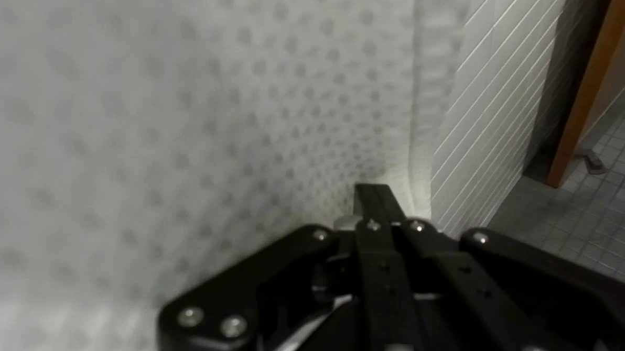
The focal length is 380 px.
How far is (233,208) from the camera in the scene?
4.82 inches

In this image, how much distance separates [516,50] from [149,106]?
896 millimetres

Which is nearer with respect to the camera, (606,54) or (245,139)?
(245,139)

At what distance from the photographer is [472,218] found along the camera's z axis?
4.186ft

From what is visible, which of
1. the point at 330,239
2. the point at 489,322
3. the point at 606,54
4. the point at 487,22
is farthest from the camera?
the point at 606,54

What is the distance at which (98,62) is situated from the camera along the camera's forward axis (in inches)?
3.28

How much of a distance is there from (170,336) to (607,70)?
1339 millimetres

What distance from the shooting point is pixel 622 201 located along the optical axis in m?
1.487

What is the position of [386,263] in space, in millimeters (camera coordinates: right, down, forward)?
(19, 23, 100)

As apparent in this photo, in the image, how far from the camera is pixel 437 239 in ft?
0.398

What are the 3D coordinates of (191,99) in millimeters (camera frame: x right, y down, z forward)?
(-33, -21, 104)

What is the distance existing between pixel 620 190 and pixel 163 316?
6.158 ft

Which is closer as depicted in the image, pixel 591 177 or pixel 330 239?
pixel 330 239

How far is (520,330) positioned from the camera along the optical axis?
0.248 feet

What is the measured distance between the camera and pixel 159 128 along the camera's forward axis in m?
0.099

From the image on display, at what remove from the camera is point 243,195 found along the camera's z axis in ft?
0.406

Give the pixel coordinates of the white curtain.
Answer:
[284,113]

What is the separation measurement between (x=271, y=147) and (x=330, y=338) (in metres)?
0.066
